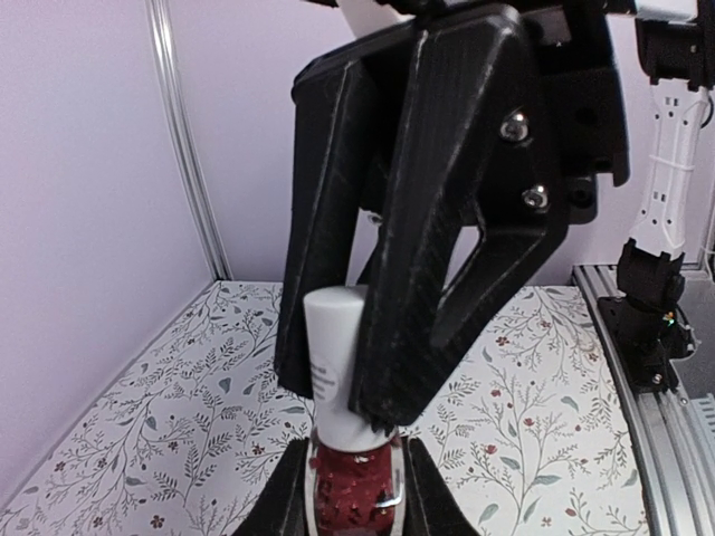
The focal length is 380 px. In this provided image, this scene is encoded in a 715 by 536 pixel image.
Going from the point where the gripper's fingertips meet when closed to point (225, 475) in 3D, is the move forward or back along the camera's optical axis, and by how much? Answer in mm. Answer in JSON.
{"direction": "forward", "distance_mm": 260}

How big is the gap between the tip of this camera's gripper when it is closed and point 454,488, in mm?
286

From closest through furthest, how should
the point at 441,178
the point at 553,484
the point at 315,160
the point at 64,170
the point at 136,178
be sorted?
the point at 441,178
the point at 315,160
the point at 553,484
the point at 64,170
the point at 136,178

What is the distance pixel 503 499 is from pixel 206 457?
0.320 m

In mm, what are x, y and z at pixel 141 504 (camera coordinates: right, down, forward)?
(-233, 264, 315)

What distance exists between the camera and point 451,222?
0.205 ft

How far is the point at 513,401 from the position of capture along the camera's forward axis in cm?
39.1

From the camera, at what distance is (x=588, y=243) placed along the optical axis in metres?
0.606

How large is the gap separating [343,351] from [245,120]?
68.7cm

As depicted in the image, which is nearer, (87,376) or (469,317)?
(469,317)

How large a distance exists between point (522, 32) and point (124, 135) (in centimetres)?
69.2

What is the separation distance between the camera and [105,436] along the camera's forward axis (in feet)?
1.329

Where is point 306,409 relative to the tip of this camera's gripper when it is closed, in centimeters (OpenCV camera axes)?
(-5.7, 12.4, 33.9)

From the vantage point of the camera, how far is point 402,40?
80mm

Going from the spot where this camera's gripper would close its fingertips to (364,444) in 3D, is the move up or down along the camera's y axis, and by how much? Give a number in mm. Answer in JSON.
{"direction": "up", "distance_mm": 17}

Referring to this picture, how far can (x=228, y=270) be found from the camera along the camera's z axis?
83.1 cm

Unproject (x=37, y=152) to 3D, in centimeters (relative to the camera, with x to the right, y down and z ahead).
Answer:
(-45.7, -16.0, 40.3)

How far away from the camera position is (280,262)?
78.3cm

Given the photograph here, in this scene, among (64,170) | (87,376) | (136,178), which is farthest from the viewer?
(136,178)

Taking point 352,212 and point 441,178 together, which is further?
point 352,212

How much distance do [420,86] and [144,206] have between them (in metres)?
0.689

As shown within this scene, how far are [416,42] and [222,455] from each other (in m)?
0.437

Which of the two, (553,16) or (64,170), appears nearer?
(553,16)

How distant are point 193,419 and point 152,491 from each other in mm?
116

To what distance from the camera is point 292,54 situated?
0.579 m

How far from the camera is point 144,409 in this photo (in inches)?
17.78

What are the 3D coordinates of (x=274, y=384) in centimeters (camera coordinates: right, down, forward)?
(-10.5, 16.1, 48.0)
